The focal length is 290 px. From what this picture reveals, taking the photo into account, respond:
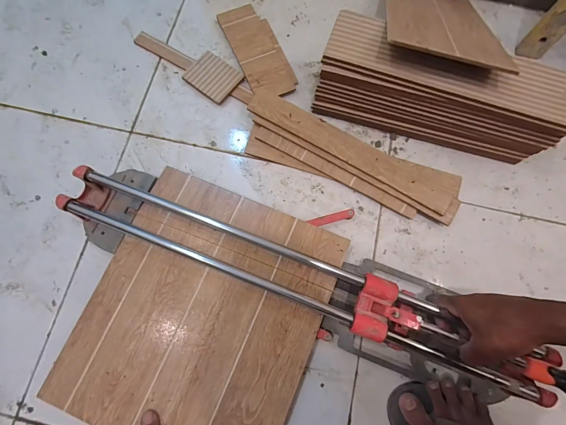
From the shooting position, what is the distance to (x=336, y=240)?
0.488m

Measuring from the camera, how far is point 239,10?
2.097 ft

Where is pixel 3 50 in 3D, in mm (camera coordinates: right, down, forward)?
(-593, -344, 622)

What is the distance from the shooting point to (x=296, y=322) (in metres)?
0.455

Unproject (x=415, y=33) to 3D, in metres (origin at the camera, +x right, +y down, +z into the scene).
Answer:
(0.198, -0.266, 0.436)

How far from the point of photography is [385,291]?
40.7cm

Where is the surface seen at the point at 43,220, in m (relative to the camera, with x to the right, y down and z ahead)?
(-0.429, 0.014, 0.526)

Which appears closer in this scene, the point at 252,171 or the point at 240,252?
the point at 240,252

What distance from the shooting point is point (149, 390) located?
433mm

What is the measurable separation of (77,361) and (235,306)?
0.815 feet

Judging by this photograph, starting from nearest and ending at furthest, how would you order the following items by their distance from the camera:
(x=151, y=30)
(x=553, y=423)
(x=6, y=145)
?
(x=553, y=423), (x=6, y=145), (x=151, y=30)

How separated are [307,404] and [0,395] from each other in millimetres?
476

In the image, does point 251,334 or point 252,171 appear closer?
point 251,334

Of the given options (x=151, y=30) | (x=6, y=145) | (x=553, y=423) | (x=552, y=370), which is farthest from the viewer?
(x=151, y=30)

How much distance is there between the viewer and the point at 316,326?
455mm

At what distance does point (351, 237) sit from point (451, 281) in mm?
181

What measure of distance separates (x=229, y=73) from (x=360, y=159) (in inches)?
12.33

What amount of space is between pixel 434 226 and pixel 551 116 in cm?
23.1

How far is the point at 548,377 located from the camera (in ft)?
1.174

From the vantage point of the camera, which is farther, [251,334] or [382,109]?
[382,109]

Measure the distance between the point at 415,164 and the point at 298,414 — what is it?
1.539 feet

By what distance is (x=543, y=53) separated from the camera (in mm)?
603

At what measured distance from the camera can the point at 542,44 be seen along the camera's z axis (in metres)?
0.589
